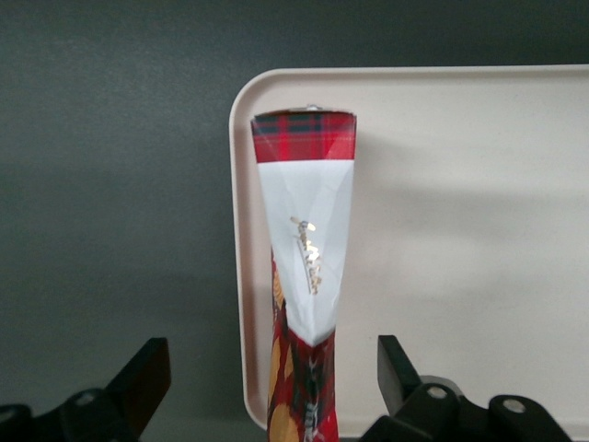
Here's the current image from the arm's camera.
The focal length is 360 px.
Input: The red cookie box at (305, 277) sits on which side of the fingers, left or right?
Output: right
